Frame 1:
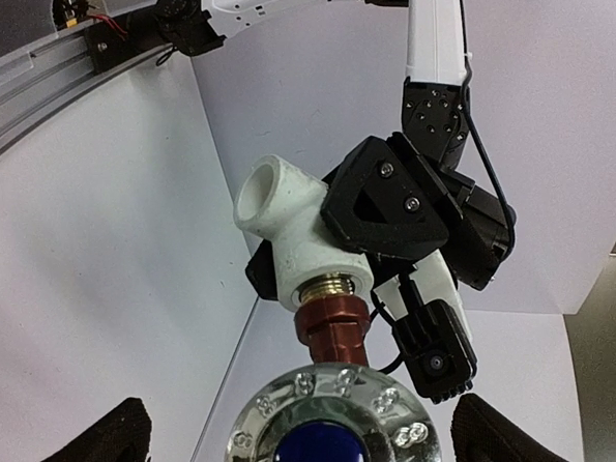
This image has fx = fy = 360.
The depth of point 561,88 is 50.5 centimeters.
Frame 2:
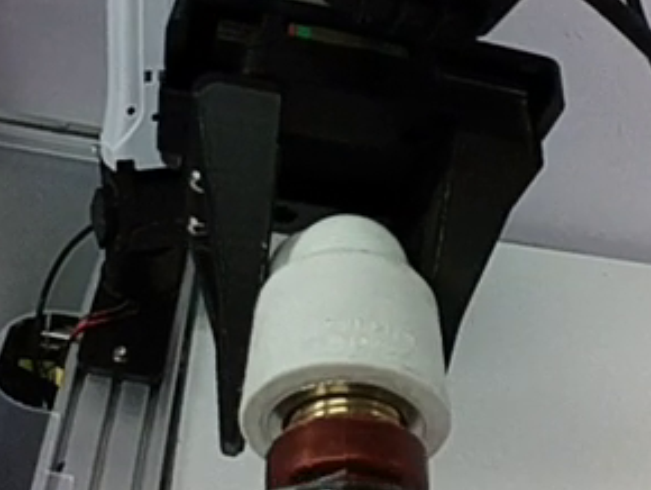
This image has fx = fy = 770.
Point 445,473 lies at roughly 59.6 centimeters from the camera.
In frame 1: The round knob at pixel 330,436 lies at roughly 7.4 centimeters from the camera.
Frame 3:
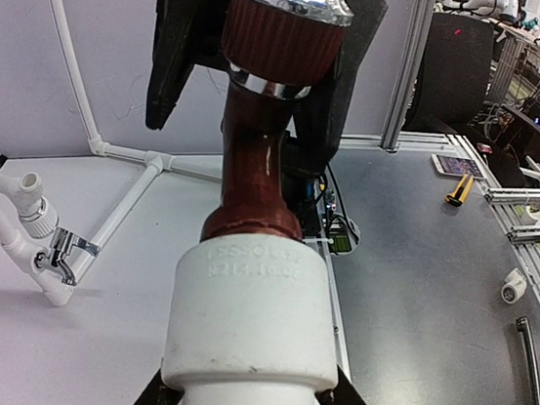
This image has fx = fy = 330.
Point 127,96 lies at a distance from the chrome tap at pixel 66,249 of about 41.2 centimeters.
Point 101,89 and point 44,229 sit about 47.4 centimeters from each other.
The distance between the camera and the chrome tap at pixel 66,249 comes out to 36.0 centimeters.
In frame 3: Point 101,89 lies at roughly 62.7 centimeters from the camera.
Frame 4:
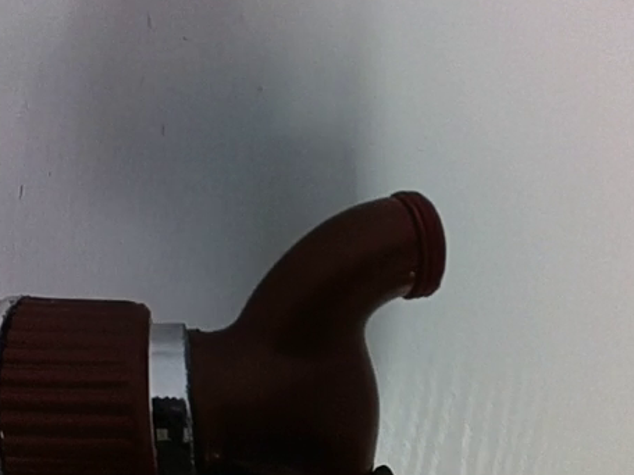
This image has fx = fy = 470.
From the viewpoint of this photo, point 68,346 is 6.3 centimeters away.
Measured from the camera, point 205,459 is 6.4 centimeters away.
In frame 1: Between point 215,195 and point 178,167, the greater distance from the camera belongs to point 215,195.
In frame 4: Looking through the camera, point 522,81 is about 12.6 centimeters away.
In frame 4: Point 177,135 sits 11.3 centimeters from the camera.
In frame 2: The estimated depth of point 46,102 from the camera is 76.7 centimeters.
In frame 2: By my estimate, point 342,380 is 12.1 centimeters from the camera.
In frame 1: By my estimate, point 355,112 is 65.4 centimeters from the camera.
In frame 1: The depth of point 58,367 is 36.1 centimeters.
